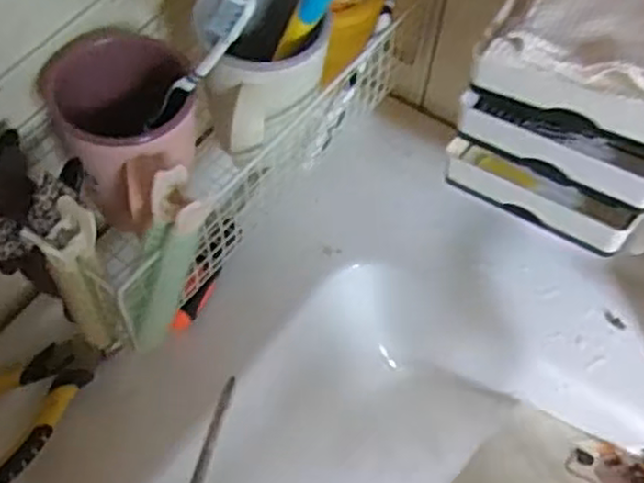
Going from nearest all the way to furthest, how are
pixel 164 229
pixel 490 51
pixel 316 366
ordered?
pixel 164 229, pixel 490 51, pixel 316 366

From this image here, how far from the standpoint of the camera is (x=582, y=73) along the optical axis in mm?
401

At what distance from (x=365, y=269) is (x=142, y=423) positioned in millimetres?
201

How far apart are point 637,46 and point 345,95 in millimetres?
169

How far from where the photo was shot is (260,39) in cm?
46.3

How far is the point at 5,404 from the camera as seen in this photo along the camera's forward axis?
17.15 inches

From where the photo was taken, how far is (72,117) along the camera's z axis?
0.40 metres

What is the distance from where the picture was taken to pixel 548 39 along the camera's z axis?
0.42 m

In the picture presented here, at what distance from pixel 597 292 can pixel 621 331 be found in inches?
1.24

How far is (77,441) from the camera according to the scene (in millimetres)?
448

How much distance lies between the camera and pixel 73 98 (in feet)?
1.29

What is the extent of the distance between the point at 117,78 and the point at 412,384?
0.32 metres

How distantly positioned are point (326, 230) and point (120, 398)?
0.20 meters

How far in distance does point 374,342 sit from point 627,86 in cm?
25.7

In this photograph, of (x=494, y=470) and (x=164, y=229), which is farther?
(x=494, y=470)

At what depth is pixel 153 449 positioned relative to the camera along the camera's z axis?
479 millimetres

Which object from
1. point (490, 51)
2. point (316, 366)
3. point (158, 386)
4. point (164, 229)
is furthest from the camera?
point (316, 366)

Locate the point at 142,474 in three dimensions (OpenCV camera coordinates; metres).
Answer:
(-0.121, 0.158, 0.472)

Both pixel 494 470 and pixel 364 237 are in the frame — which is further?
pixel 364 237

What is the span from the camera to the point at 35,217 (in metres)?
0.35

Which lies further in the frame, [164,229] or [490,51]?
[490,51]

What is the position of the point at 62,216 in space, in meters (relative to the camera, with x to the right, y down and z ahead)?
(-0.132, -0.013, 0.356)

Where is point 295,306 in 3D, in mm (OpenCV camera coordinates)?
(-20, 49, 539)
